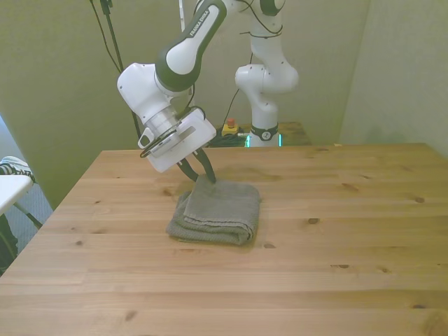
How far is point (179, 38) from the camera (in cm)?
60.3
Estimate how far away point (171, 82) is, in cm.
59.9
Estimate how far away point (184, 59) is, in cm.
59.0
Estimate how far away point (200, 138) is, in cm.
67.6
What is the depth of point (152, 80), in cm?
67.4
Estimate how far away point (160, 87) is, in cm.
66.4
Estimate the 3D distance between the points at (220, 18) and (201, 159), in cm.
34.0
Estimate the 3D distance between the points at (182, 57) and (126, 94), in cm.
16.7
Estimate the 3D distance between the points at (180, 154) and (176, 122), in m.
0.08
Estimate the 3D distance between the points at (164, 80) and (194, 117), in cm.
10.7
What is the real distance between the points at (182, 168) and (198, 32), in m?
0.33
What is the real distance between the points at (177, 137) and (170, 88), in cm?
12.8
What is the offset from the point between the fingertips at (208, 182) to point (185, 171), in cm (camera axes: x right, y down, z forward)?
-6.1, -2.8, -0.9
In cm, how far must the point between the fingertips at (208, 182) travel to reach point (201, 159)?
7.1
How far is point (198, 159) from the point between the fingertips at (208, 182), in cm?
7.2
